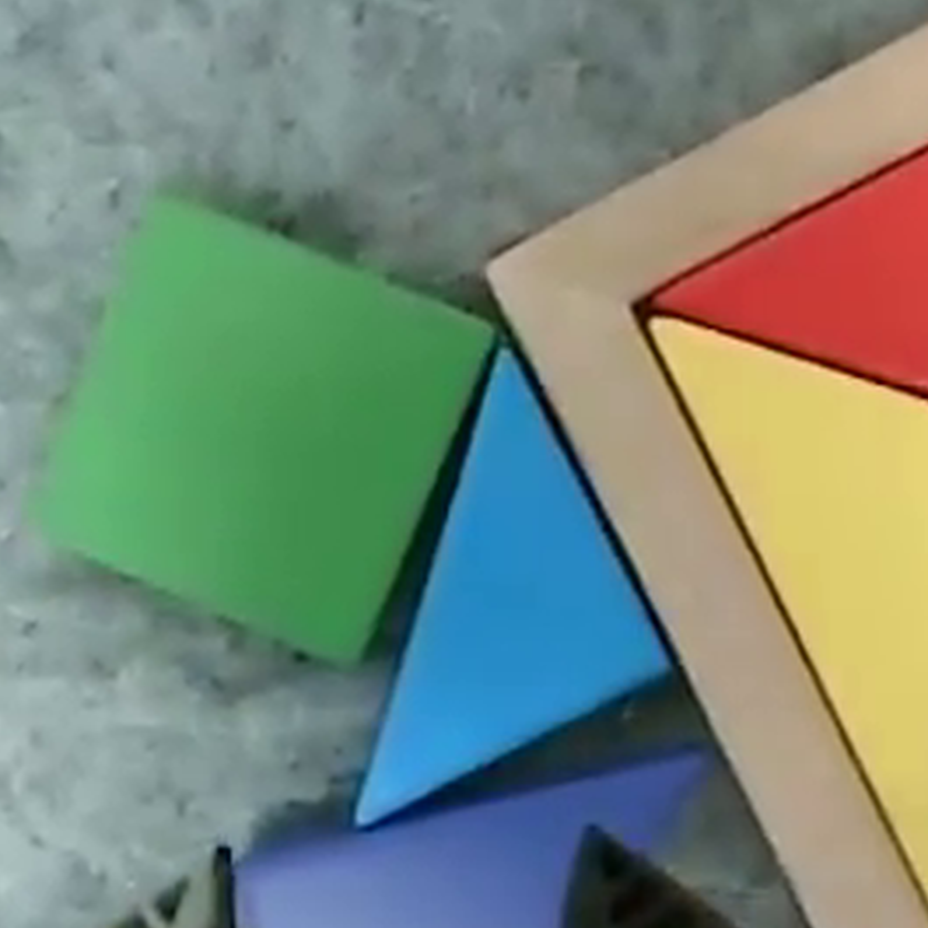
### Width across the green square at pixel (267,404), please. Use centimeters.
3.5 centimeters

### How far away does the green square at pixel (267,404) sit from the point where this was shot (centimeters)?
15.1 centimeters

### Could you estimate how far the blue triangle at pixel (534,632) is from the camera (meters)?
0.153 meters

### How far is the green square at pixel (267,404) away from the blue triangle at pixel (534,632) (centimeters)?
3.4 centimeters

